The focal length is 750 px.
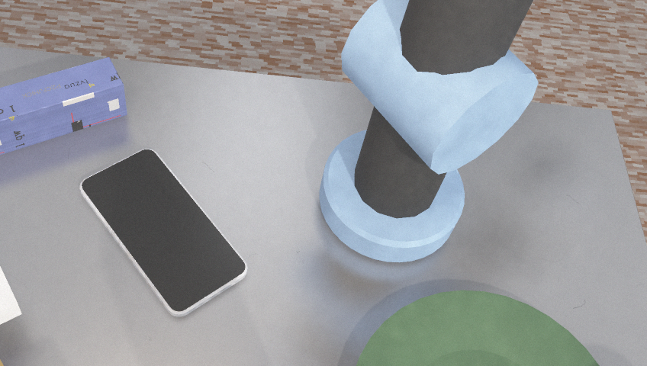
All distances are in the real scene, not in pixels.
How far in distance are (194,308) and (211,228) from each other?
0.076 metres

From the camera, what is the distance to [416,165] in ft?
1.964

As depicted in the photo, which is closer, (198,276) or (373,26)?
(373,26)

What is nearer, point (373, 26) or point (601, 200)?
point (373, 26)

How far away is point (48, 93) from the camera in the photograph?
674 mm

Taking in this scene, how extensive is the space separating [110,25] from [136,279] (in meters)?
1.316

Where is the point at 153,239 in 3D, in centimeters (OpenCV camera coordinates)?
(-14.7, 4.9, 64.9)

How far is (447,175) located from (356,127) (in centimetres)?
11.4

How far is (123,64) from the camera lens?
765mm

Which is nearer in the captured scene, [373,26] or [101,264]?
[373,26]

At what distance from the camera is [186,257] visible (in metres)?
0.644

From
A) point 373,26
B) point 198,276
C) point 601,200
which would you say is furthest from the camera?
point 601,200

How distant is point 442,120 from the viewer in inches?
20.16

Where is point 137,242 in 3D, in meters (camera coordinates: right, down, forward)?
(-0.160, 0.051, 0.645)

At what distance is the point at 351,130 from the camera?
75.9cm

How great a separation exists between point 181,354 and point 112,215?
0.460 ft

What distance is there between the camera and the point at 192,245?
65.1cm

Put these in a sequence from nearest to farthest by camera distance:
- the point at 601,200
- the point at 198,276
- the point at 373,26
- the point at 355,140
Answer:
the point at 373,26 → the point at 198,276 → the point at 355,140 → the point at 601,200

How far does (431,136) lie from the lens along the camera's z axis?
0.523m

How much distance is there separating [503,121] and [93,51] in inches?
54.99

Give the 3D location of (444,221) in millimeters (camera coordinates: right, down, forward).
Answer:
(108, 34, 670)

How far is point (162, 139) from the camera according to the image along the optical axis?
0.719 m

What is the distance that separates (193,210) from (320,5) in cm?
137.9
